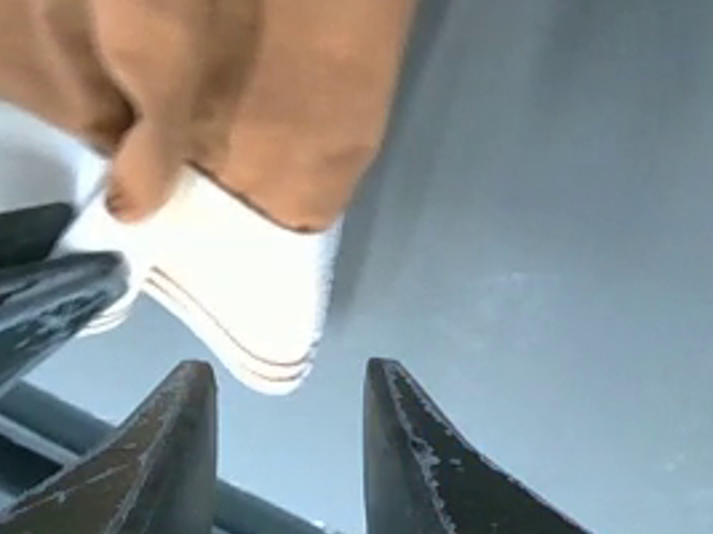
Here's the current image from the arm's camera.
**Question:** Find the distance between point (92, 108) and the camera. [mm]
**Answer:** 158 mm

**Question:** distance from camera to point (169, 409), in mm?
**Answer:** 119 mm

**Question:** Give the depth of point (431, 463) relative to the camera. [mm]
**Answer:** 104 mm

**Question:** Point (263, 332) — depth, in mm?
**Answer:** 178 mm

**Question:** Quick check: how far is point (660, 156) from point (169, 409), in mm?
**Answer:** 82 mm

